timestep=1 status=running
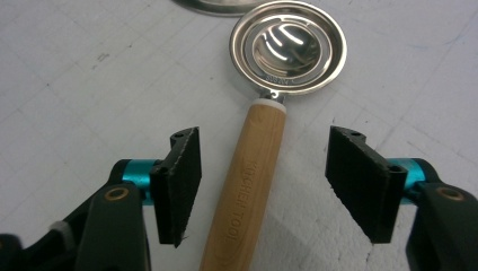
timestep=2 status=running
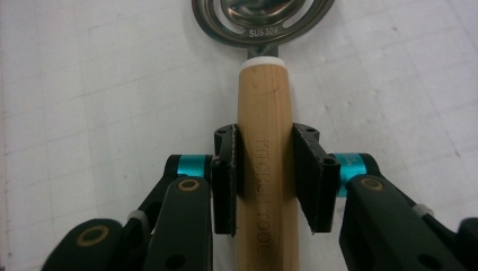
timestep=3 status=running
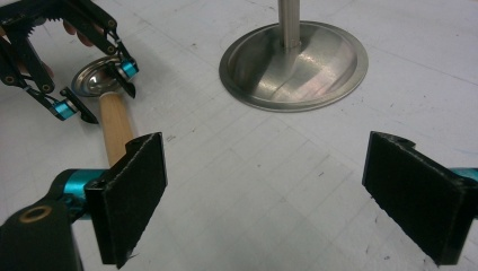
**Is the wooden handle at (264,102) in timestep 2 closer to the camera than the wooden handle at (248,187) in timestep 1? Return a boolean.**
True

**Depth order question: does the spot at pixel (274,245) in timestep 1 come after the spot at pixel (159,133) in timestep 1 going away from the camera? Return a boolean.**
False

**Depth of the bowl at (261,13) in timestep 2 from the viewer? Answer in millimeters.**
114

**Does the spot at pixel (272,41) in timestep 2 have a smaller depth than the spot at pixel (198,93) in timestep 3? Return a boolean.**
True

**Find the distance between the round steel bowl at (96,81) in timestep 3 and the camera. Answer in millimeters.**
270

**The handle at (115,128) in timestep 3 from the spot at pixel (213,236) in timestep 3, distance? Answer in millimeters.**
125

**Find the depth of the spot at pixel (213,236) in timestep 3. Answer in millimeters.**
157

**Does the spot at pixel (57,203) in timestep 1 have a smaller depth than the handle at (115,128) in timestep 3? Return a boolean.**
True

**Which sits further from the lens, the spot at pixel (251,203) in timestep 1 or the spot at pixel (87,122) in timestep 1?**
spot at pixel (87,122) in timestep 1

